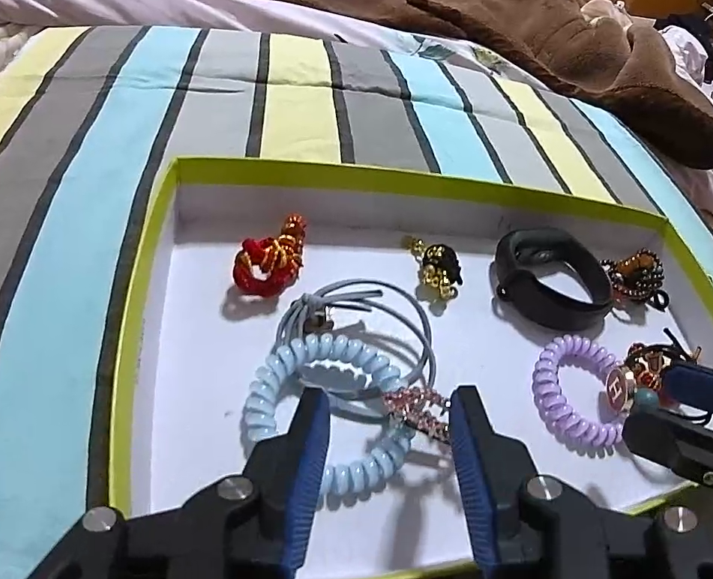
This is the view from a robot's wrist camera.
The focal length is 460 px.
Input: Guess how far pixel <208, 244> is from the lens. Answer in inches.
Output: 7.3 inches
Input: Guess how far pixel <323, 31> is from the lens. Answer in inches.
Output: 18.2 inches
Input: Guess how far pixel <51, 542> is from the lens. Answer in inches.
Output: 3.9 inches
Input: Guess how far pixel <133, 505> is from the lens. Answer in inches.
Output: 4.0 inches
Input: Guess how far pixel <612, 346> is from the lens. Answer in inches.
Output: 7.9 inches
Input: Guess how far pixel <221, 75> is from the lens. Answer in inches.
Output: 10.8 inches
